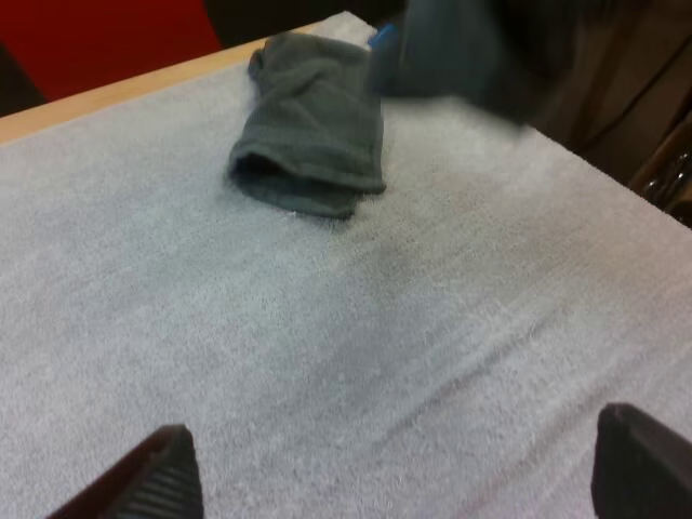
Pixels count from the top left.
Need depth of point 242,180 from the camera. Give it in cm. 58.4
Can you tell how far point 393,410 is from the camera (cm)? 45.2
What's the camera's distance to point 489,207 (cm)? 61.9
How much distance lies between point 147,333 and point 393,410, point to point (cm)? 18.2
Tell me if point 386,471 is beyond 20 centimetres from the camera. yes
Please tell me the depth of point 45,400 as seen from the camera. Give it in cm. 42.6
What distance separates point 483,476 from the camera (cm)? 42.5
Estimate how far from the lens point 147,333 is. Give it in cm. 47.1
